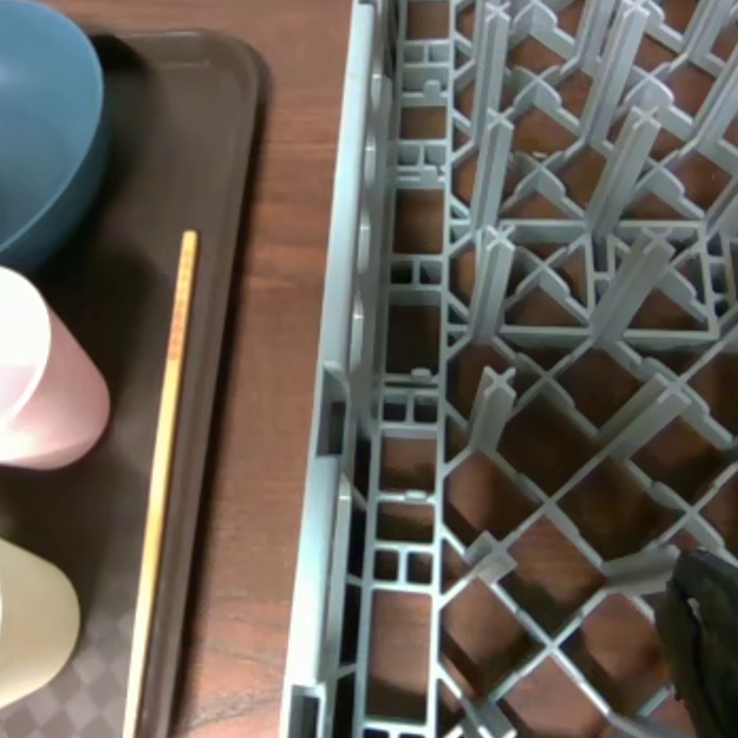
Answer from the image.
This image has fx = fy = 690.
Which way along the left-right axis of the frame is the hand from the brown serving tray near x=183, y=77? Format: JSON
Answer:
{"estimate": "right"}
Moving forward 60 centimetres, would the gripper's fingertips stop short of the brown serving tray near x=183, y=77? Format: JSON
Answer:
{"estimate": false}
